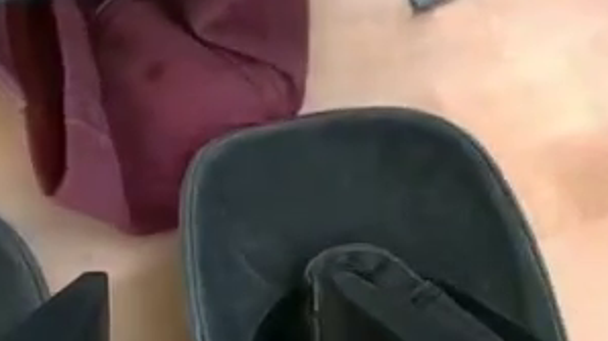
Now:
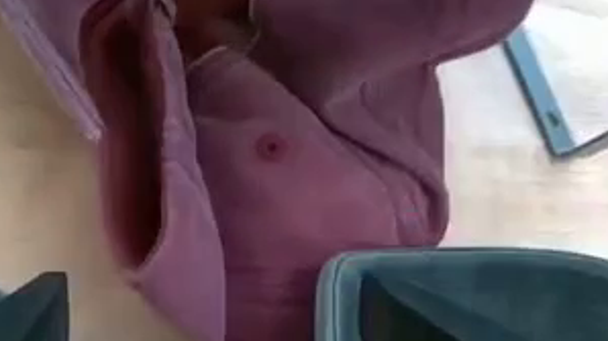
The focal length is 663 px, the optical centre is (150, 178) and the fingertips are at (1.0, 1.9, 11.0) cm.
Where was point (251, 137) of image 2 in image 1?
[140, 65]
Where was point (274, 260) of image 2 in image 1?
[163, 153]
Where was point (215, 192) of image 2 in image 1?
[115, 112]
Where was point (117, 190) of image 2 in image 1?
[38, 140]
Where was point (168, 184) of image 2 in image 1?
[69, 135]
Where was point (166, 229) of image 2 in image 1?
[68, 170]
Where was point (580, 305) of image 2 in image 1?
[395, 144]
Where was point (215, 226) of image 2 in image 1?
[111, 147]
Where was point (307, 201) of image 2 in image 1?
[184, 105]
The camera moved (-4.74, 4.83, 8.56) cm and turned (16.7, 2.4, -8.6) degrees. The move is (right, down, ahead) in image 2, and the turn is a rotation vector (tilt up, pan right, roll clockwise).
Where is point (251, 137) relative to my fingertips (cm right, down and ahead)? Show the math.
Match in image 1: (140, 65)
Lens distortion: small
With the camera's turn undone = (140, 65) rotated by (-16.7, -2.4, 8.6) degrees = (115, 257)
Disparity in x = 115 - 251 = -136 px
Pixels from centre = 115 - 150 = -35 px
Depth = (focal length * move right - pixels from centre * move ahead) / disparity = (663 * (-4.74) - (-35) * 8.56) / (-136) = (-3142.62 - (-299.6)) / (-136) = -2843.02 / (-136) = 20.9 cm
Right of the camera = (x - centre x) * depth / focal length = (251 - 150) * 20.9 / 663 = 3.2 cm
Down from the camera = (y - centre y) * depth / focal length = (137 - 178) * 20.9 / 663 = -1.3 cm
From the fingertips = (right, down, depth) - fingertips = (3.2, -1.3, 20.9) - (1.0, 1.9, 11.0) = (2.2, -3.2, 9.9) cm
Between the fingers? no
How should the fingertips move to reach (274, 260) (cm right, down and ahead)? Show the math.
Match in image 1: (163, 153)
Lens distortion: small
With the camera's turn undone = (163, 153) rotated by (-16.7, -2.4, 8.6) degrees = (124, 349)
Disparity in x = 124 - 274 = -150 px
Pixels from centre = 124 - 150 = -26 px
Depth = (focal length * move right - pixels from centre * move ahead) / disparity = (663 * (-4.74) - (-26) * 8.56) / (-150) = (-3142.62 - (-222.56)) / (-150) = -2920.06 / (-150) = 19.5 cm
Right of the camera = (x - centre x) * depth / focal length = (274 - 150) * 19.5 / 663 = 3.6 cm
Down from the camera = (y - centre y) * depth / focal length = (260 - 178) * 19.5 / 663 = 2.4 cm
From the fingertips = (right, down, depth) - fingertips = (3.6, 2.4, 19.5) - (1.0, 1.9, 11.0) = (2.6, 0.5, 8.5) cm
Between the fingers? no
